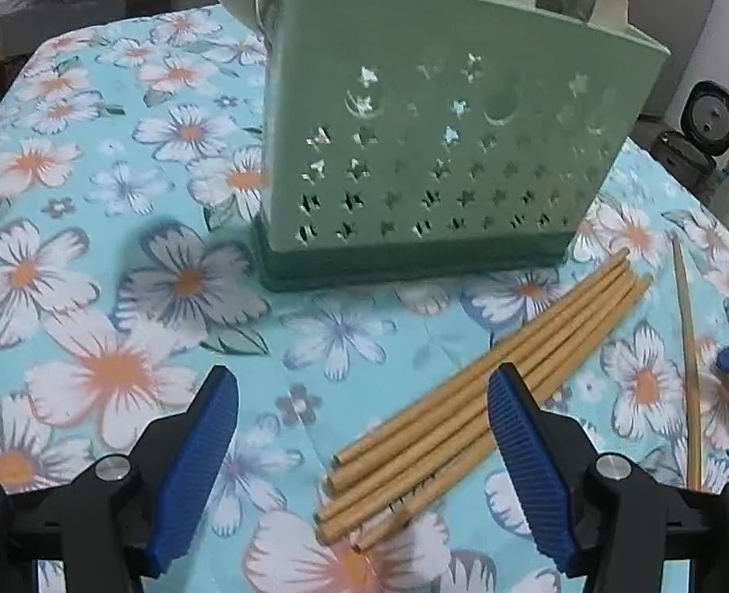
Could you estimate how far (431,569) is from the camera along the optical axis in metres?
0.147

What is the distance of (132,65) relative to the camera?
343 mm

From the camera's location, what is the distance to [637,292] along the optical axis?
26.3cm

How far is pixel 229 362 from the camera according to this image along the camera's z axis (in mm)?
189

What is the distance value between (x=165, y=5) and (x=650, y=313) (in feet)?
4.056

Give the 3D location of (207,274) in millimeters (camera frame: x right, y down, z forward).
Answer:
(-73, -10, 218)

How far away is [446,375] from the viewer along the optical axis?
0.673 ft

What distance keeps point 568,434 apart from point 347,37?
5.27 inches

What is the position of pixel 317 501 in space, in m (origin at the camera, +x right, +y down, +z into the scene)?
(-0.016, 0.072, 0.160)

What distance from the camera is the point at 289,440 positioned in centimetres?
17.3

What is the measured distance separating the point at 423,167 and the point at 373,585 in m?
0.162

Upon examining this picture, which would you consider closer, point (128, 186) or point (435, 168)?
point (435, 168)

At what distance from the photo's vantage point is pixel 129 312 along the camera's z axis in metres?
0.193

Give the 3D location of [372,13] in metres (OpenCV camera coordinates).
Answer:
(0.003, -0.091, 0.139)

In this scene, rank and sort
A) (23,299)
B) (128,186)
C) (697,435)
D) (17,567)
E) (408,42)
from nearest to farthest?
(17,567)
(408,42)
(23,299)
(697,435)
(128,186)

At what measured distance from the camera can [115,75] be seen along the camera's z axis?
32.8 centimetres

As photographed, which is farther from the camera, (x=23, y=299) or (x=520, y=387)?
(x=23, y=299)

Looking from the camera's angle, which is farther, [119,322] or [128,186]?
[128,186]

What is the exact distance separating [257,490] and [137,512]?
0.097 metres

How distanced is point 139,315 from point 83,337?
2.7 cm

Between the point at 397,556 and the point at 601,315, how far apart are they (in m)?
0.168

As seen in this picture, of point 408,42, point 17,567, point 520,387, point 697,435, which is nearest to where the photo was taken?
point 17,567

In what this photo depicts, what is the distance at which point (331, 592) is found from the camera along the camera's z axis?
13.7 centimetres
